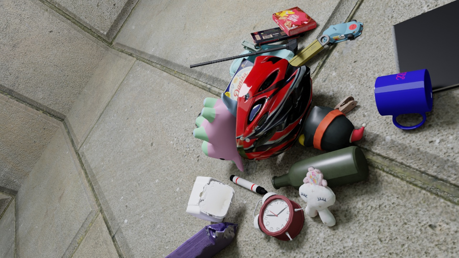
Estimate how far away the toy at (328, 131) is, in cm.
71.5
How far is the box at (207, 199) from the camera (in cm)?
85.6
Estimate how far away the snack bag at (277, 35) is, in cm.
100.7
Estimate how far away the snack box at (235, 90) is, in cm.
96.9
